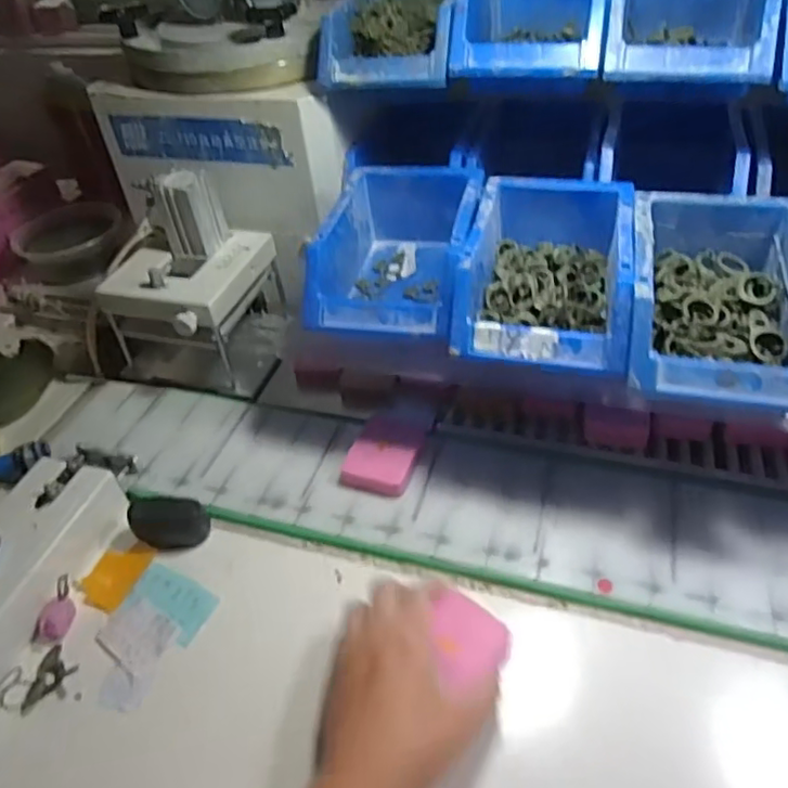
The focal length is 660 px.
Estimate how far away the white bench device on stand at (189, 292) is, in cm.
66.7
